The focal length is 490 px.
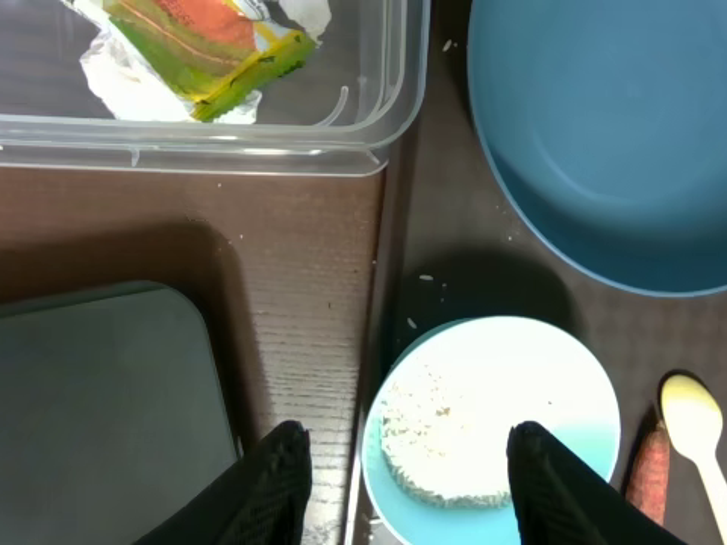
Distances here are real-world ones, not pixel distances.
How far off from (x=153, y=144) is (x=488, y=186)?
159mm

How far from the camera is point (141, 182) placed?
23.7cm

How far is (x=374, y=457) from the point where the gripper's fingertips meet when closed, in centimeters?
14.7

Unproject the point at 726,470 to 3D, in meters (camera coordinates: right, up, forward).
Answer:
(0.220, -0.120, 0.277)

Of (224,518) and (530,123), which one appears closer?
(224,518)

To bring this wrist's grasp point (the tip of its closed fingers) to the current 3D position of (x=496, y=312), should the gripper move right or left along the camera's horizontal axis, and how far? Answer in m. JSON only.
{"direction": "right", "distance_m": 0.062}

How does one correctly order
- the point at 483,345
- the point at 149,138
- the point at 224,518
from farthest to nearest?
the point at 483,345 > the point at 149,138 > the point at 224,518

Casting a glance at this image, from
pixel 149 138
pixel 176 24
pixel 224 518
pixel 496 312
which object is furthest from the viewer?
pixel 496 312

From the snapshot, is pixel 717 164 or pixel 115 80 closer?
pixel 115 80

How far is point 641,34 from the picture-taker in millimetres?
239

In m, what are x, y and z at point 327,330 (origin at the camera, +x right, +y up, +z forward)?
(-0.017, -0.030, 0.252)

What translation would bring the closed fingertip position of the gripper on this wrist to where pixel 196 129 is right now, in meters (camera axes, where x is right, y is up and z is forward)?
(-0.054, 0.074, 0.046)

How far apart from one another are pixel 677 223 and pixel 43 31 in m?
0.315

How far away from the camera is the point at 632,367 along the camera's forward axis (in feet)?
0.866

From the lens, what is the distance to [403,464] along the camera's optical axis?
243 mm

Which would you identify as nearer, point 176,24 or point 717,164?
point 176,24

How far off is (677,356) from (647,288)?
8.9 centimetres

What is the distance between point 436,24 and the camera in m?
0.234

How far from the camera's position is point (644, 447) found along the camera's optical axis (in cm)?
26.7

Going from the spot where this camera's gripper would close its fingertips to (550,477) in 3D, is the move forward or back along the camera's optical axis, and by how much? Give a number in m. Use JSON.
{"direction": "back", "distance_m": 0.024}

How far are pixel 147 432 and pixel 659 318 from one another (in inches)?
10.86

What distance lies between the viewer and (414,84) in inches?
5.55

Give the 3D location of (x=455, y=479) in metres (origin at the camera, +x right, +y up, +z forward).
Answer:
(0.047, -0.106, 0.248)

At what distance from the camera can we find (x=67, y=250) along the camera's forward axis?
0.240 m

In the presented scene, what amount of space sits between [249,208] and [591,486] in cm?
20.5

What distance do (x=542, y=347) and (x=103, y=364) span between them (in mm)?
207

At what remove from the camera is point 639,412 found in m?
0.268
